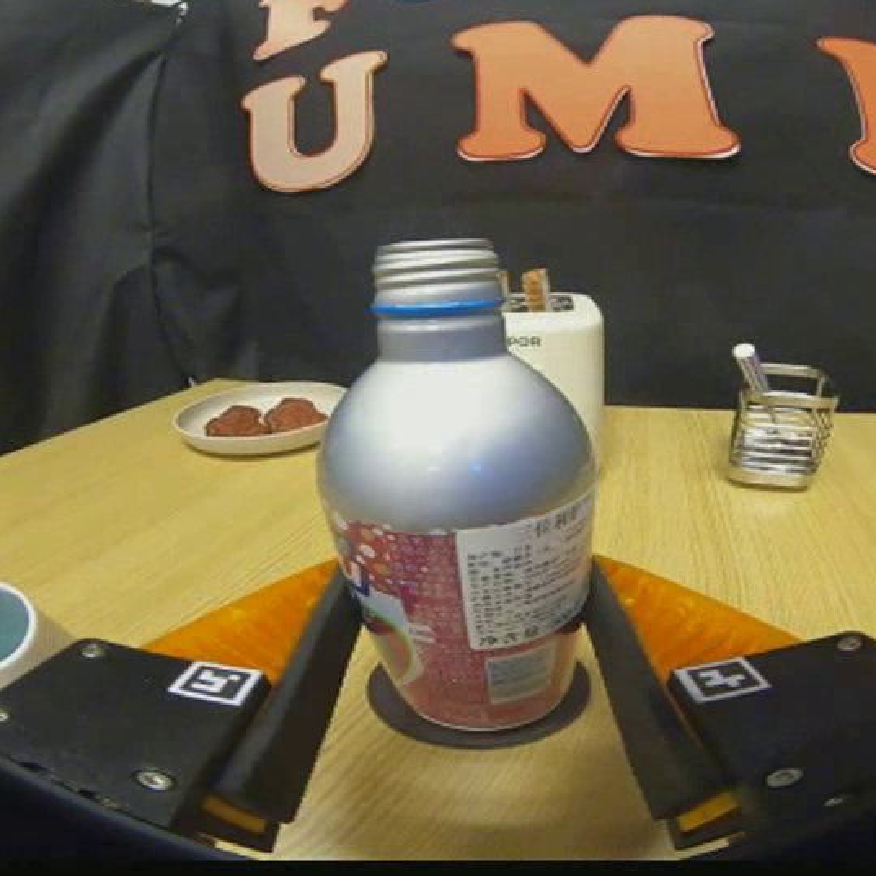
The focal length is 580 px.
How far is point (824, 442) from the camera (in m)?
0.311
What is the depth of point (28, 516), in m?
0.316
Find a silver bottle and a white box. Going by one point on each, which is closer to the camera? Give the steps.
Silver bottle: at (459, 460), depth ≈ 9.7 cm
White box: at (565, 354), depth ≈ 33.1 cm
Depths: 9.7 < 33.1
Closer to the camera: silver bottle
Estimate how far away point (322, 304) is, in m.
0.810
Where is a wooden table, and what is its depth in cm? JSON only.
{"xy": [867, 558], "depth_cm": 22.9}
